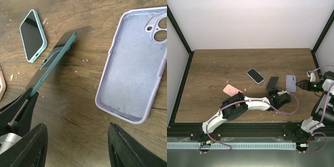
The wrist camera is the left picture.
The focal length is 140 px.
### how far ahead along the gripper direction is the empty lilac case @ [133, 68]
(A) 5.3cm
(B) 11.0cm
B

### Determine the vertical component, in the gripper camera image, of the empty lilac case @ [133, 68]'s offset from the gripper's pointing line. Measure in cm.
0.9cm up

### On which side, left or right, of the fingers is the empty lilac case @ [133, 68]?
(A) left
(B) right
B

